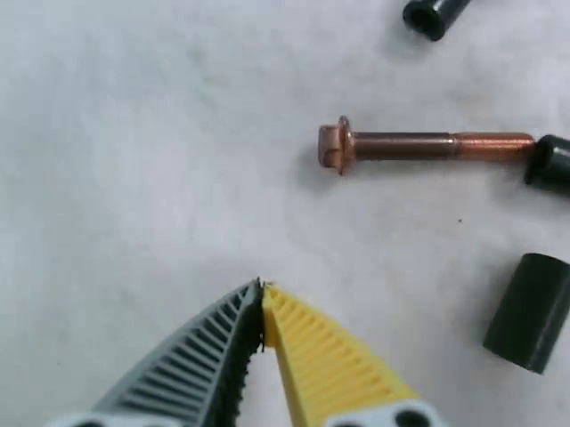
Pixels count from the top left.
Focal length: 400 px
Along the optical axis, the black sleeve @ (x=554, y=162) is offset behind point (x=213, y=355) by 39 mm.
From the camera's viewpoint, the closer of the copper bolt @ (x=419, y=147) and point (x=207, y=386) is point (x=207, y=386).
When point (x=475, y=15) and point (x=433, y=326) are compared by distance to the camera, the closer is point (x=433, y=326).
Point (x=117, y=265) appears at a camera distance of 147 mm.
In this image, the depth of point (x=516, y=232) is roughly 139 mm.
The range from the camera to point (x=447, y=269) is 139 mm.
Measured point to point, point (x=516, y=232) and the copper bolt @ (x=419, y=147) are 45 mm apart.
